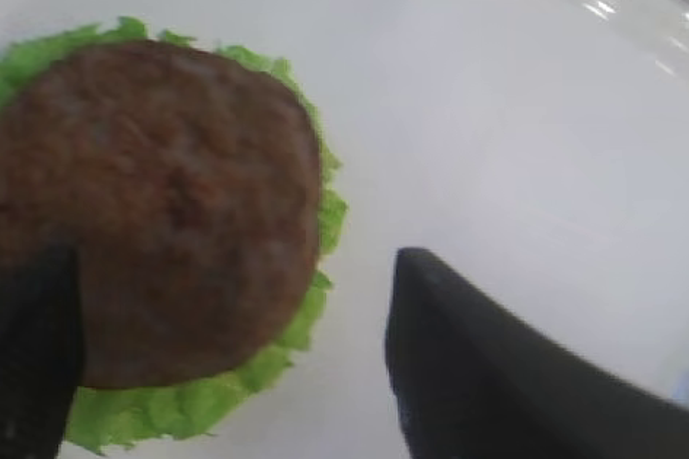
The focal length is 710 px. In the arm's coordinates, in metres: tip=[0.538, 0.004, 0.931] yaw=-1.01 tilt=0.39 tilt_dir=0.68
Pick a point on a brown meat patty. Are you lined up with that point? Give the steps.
Brown meat patty: pixel (166, 158)
Spot straight below the gripper: (245, 257)
Error right in the picture: about -0.020 m
Error up in the picture: about 0.024 m
Picture right, in the arm's axes = (cos(yaw), sin(yaw)) = (cos(-1.01), sin(-1.01)) = (0.532, -0.847)
Picture up, in the arm's axes = (-sin(yaw), cos(yaw)) = (0.847, 0.532)
Move = error right * picture right + error up * picture up = -0.020 * (0.532, -0.847) + 0.024 * (0.847, 0.532) = (0.010, 0.030) m
New position = tip + move = (0.538, 0.004) + (0.010, 0.030) = (0.548, 0.034) m
Length of the move = sqrt(0.010^2 + 0.030^2) = 0.032 m
Lined up (within 0.02 m)? 0.032 >= 0.02, so no
